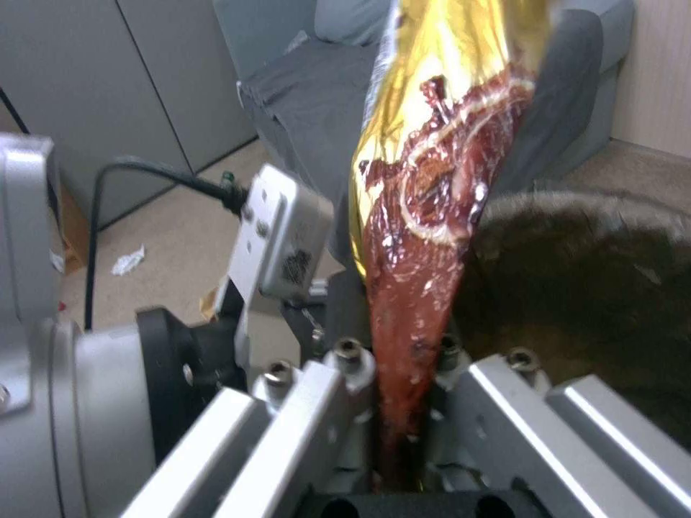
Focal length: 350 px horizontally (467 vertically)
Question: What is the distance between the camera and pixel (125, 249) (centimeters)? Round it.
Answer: 159 centimeters

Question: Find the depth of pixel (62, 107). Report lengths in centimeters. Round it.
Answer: 151 centimeters

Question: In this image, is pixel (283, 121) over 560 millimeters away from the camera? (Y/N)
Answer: Y

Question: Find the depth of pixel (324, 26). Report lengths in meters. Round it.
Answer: 1.36 meters

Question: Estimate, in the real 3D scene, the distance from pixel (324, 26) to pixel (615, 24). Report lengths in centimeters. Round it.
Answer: 94 centimeters

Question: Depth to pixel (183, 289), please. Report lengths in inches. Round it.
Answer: 47 inches

